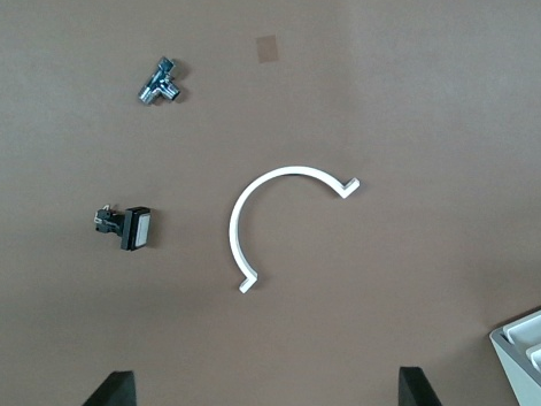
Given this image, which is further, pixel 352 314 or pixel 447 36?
pixel 352 314

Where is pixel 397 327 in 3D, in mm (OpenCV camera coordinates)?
(167, 163, 572)

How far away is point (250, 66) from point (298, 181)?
0.489 ft

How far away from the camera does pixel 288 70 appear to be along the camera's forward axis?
1.758 feet

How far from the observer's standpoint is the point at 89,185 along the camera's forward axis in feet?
1.863

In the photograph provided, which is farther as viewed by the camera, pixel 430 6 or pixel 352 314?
pixel 352 314

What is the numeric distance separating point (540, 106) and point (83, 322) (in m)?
0.641

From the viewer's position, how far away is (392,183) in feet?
1.796

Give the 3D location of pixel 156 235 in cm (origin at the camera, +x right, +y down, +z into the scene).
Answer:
(-14.3, 4.1, 57.2)

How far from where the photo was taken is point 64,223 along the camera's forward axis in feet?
1.890

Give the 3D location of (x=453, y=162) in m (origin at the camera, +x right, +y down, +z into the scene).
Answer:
(0.227, -0.050, 0.540)

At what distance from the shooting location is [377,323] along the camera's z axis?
22.53 inches

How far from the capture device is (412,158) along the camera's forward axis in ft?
1.778

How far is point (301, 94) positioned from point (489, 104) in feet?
0.757

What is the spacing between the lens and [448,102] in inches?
20.90

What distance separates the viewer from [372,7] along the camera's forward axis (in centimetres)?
52.1

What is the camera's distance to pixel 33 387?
60.9 centimetres

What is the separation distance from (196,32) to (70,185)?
9.63 inches

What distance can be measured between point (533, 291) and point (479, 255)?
89mm

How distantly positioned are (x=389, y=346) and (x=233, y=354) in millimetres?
207
